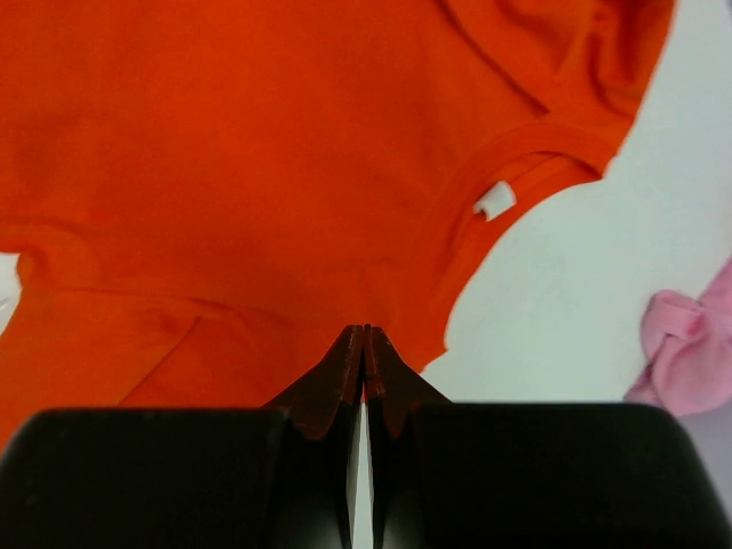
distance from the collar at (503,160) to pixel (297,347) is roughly 7.3 inches
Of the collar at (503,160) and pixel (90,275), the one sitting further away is the collar at (503,160).
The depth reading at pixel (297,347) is 11.2 inches.
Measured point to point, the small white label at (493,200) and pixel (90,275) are 9.9 inches apart.
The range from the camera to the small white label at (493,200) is 12.5 inches.
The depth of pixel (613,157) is 13.7 inches.
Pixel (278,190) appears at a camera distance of 10.0 inches.
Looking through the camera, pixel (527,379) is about 14.9 inches away.
